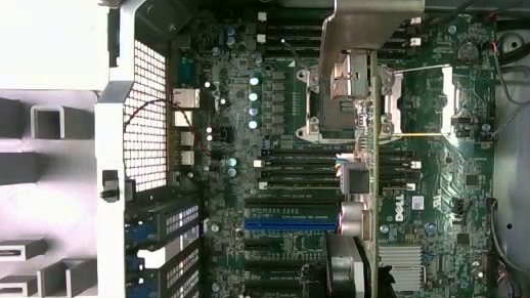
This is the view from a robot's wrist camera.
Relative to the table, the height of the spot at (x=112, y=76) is 6.0 inches.
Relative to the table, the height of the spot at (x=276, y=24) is 0.9 inches.
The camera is 16.0 inches above the table.
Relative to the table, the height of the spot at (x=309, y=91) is 0.8 inches.
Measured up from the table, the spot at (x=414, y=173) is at 0.9 inches.
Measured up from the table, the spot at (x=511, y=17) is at 0.0 inches.
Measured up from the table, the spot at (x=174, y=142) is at 1.5 inches.
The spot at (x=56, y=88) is 0.0 inches above the table.
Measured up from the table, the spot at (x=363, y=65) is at 10.7 inches.
